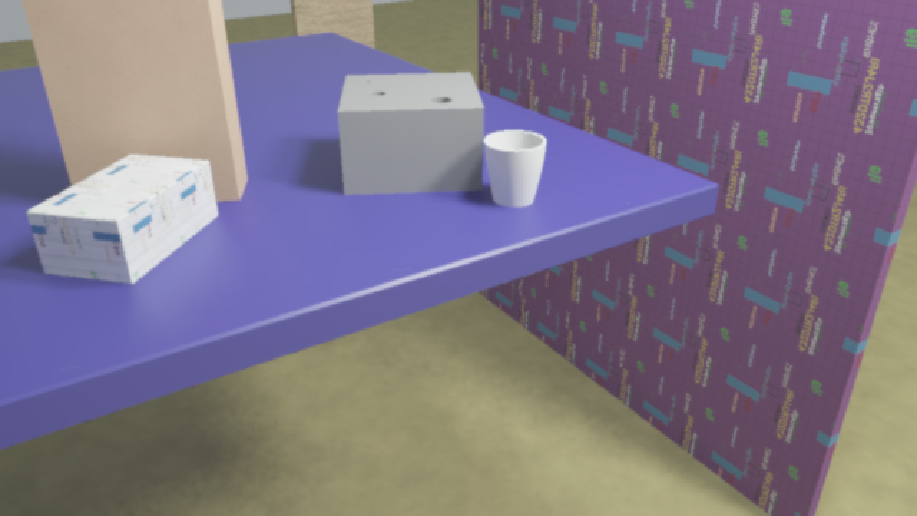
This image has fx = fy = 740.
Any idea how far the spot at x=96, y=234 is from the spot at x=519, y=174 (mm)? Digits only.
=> 304
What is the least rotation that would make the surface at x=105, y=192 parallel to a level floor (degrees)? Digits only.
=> 0
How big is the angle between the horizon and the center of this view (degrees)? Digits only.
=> 28
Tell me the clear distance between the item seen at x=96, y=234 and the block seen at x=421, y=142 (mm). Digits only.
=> 104
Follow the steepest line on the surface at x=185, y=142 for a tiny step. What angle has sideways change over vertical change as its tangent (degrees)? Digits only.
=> 0
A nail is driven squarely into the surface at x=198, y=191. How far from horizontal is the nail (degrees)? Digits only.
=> 0
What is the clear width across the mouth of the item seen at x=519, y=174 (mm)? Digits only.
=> 46
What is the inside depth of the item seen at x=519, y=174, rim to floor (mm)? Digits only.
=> 47
